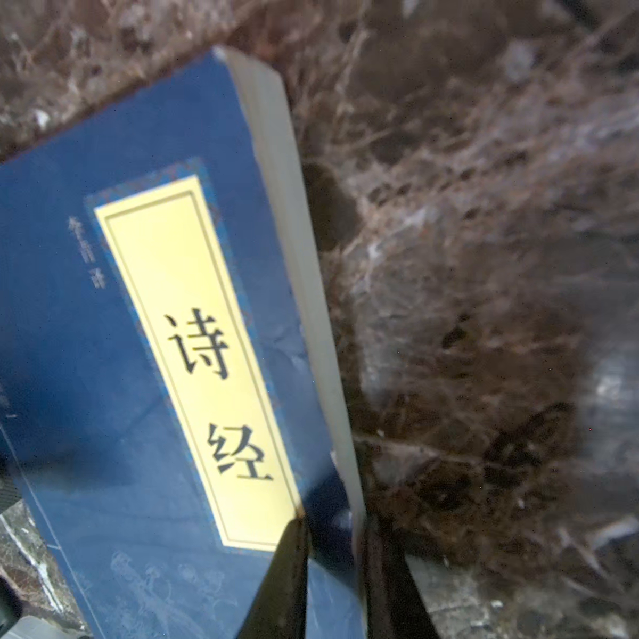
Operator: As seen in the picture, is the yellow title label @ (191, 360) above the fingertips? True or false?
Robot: True
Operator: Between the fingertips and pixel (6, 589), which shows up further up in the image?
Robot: The fingertips
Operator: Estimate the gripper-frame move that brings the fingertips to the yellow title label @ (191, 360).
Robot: 1.3 inches to the left, then 1.7 inches up, then 0.4 inches forward
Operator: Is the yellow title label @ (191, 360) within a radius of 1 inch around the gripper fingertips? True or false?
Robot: False
